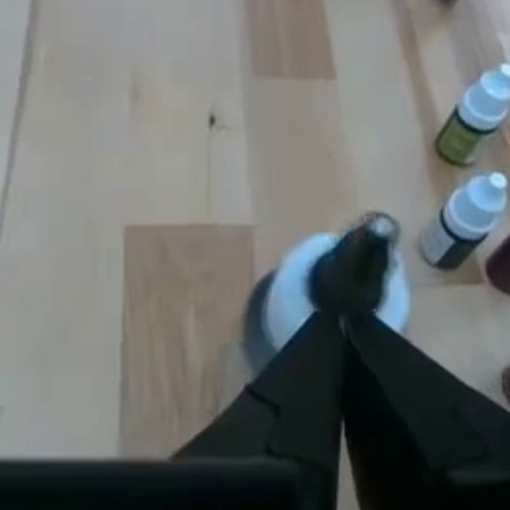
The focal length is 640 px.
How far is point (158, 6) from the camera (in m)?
0.289
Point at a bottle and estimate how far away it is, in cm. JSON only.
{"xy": [463, 225], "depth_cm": 21.9}
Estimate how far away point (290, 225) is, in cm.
24.3
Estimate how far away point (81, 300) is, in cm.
21.5
